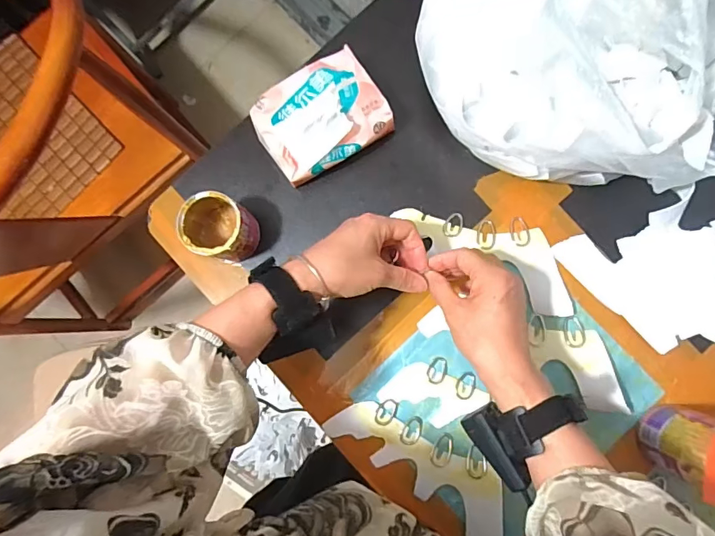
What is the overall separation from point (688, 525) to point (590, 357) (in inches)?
8.49

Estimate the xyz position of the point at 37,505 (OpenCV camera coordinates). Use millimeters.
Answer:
(-166, 124, 241)

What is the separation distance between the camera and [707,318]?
18.54 inches

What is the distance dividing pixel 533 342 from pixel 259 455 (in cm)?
73.2

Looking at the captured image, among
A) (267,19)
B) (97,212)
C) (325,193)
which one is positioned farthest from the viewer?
(267,19)

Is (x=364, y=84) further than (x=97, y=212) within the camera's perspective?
No

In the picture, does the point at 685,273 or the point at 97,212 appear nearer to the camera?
the point at 685,273

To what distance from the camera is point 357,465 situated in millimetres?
492

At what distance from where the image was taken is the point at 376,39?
1.771ft

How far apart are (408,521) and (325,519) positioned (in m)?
0.083

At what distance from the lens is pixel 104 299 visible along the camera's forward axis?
127.2cm

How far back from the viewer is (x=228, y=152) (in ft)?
1.766

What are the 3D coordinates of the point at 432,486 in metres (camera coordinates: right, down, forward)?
(0.078, 0.228, 0.481)

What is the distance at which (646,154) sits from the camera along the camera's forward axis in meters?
0.406

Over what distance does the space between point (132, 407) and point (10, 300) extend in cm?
75.3

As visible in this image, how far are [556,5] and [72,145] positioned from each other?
32.24 inches

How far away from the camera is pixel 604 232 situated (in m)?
0.491

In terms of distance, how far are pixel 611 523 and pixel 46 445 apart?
349 mm

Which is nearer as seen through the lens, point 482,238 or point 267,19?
point 482,238

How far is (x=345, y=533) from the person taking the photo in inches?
11.91

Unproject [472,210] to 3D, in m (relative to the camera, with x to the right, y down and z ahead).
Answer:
(0.126, -0.064, 0.507)

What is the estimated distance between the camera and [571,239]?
1.612 feet

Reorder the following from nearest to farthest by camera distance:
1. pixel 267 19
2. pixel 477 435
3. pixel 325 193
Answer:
pixel 477 435, pixel 325 193, pixel 267 19
